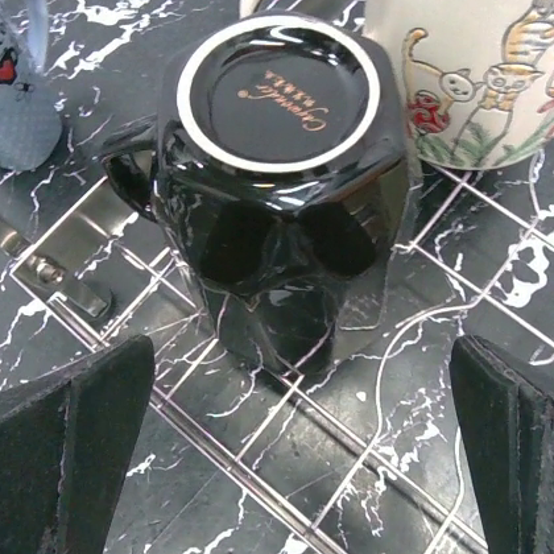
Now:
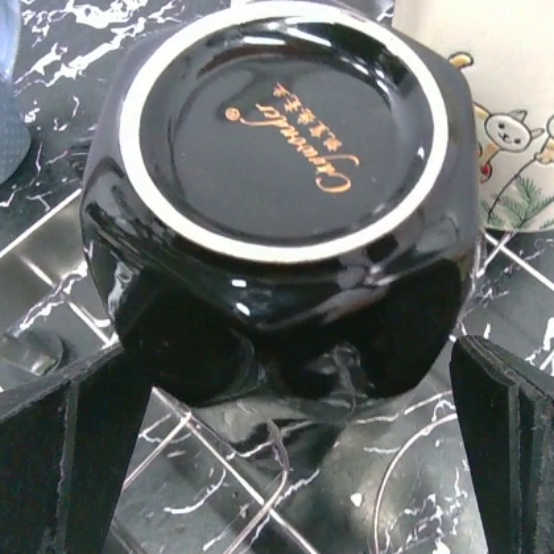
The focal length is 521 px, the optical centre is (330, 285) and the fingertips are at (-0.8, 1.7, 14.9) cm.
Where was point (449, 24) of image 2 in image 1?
[407, 6]
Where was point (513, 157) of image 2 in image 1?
[464, 106]
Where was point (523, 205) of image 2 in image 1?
[476, 145]
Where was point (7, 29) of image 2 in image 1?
[37, 31]
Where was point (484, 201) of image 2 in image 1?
[446, 144]
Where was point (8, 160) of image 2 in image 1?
[47, 143]
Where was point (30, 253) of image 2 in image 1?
[89, 212]
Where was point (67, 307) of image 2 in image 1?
[118, 256]
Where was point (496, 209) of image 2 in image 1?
[457, 151]
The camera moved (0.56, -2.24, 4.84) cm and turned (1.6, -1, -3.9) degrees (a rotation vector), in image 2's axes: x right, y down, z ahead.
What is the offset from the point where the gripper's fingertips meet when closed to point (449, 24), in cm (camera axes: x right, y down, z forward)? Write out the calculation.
In image 1: (407, 6)
Lens distortion: small, but the point shifts too little to triangulate reliably
Depth ≈ 13.1 cm
Right of the camera = (x − centre x) × depth / focal length = (449 − 330) × 13.1 / 521 = 3.0 cm
Down from the camera = (y − centre y) × depth / focal length = (24 − 285) × 13.1 / 521 = -6.6 cm
Offset = (right, down, depth) − fingertips = (3.0, -6.6, 13.1) − (-0.8, 1.7, 14.9) = (3.8, -8.3, -1.8) cm
Between the fingers? no
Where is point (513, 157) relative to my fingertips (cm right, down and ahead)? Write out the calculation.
In image 1: (464, 106)
Lens distortion: small
Corrected for the turn = (464, 106) rotated by (-1.6, 1, 3.9) degrees = (484, 131)
Parallax in x = 484 − 513 = -29 px
Pixels from centre = 484 − 330 = 154 px
Depth = (focal length × move right − pixels from centre × move ahead) / parallax = (521 × 0.56 − 154 × 4.84) / (-29) = (291.76 − 745.36) / (-29) = -453.6 / (-29) = 15.6 cm
Right of the camera = (x − centre x) × depth / focal length = (513 − 330) × 15.6 / 521 = 5.5 cm
Down from the camera = (y − centre y) × depth / focal length = (157 − 285) × 15.6 / 521 = -3.8 cm
Offset = (right, down, depth) − fingertips = (5.5, -3.8, 15.6) − (-0.8, 1.7, 14.9) = (6.3, -5.5, 0.7) cm
Between the fingers? no
